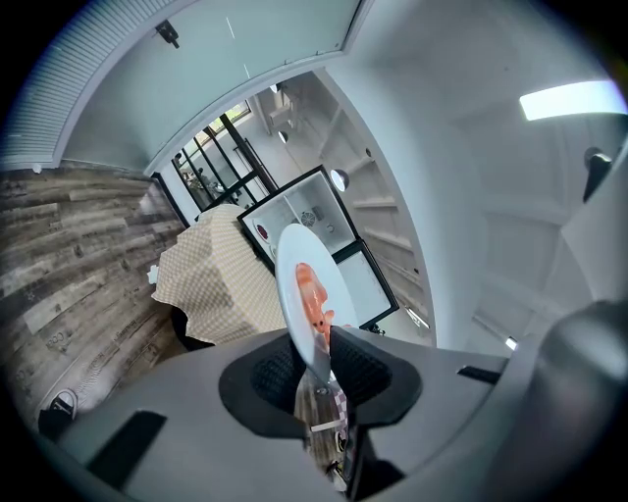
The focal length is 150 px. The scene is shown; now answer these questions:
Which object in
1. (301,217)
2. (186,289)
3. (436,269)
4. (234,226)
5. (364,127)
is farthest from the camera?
(436,269)

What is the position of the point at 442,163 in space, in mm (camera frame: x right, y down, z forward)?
(1717, -1196, 1461)

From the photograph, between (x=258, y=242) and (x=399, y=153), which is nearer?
(x=258, y=242)

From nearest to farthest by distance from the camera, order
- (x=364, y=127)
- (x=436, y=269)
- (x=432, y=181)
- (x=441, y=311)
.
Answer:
(x=364, y=127), (x=432, y=181), (x=436, y=269), (x=441, y=311)

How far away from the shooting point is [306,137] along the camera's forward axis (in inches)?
179.71

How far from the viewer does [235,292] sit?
420 mm

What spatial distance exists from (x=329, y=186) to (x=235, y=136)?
128.9cm

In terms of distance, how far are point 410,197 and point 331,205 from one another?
4.490ft

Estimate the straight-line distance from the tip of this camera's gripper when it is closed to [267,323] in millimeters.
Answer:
442

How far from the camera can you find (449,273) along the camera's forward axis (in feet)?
6.396

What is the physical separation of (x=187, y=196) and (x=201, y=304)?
152.5 centimetres

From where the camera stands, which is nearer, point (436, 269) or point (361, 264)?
point (361, 264)

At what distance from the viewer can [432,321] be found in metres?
2.350

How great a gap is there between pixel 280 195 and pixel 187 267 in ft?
1.544

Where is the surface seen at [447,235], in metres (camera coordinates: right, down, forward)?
(1.957, -0.230, 1.751)

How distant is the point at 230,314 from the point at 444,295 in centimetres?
311.8

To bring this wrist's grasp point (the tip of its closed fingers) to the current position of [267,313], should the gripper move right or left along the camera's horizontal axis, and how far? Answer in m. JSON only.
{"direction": "left", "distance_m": 0.183}

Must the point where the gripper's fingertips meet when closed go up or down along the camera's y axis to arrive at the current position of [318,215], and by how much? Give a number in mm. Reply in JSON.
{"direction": "up", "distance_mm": 275}

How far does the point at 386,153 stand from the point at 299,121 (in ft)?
15.075

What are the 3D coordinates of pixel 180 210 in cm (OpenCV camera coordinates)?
(-136.8, -41.7, 116.8)

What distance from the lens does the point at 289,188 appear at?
2.076ft

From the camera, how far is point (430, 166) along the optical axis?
57.49 inches

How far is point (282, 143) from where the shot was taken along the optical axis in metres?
4.472

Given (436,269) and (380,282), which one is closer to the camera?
(380,282)

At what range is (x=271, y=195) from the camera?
62.8cm

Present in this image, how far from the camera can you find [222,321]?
0.395m

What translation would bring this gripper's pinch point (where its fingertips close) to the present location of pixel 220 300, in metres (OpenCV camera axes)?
(-0.303, 0.100, 0.294)
